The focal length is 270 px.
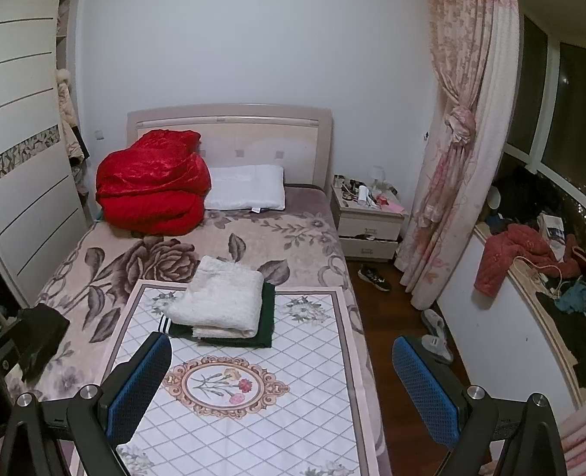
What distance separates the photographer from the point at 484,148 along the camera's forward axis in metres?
1.076

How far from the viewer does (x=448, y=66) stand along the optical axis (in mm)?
1111

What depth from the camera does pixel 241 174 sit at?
68.54 inches

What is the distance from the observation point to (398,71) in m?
1.568

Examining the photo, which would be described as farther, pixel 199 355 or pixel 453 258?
pixel 453 258

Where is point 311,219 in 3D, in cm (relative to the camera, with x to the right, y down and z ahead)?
(11.3, -11.0, 159.4)

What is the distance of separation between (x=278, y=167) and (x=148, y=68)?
50.58 inches

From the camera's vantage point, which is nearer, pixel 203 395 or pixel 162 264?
pixel 203 395

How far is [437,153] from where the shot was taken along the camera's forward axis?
1.467m

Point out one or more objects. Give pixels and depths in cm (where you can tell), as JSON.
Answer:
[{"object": "crumpled black garment", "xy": [41, 336]}, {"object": "folded dark green garment", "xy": [267, 326], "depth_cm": 90.1}, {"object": "white patterned mat", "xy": [241, 418], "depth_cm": 64.1}, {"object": "window ledge", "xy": [525, 279]}, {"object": "folded cream garment", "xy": [218, 297], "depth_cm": 84.9}]

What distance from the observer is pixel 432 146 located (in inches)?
62.86

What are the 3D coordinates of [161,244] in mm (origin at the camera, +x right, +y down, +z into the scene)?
(-686, 27, 1258)

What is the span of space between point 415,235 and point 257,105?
143.5cm

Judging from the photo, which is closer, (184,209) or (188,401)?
(188,401)

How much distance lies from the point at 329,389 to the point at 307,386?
0.074m

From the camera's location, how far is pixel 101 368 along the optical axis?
65.7cm

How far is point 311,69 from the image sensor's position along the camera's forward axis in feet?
5.137

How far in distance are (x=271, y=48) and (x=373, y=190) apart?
1.313 metres
